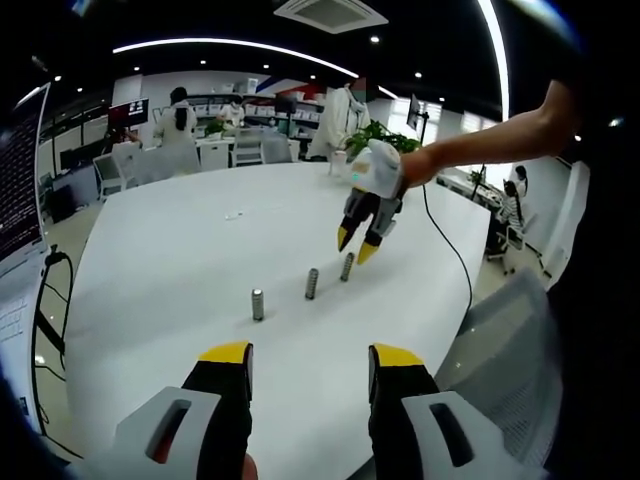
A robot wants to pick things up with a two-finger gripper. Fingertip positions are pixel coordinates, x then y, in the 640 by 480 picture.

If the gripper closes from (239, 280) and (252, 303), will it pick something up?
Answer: No

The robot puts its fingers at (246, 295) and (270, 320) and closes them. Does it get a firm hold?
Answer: Yes

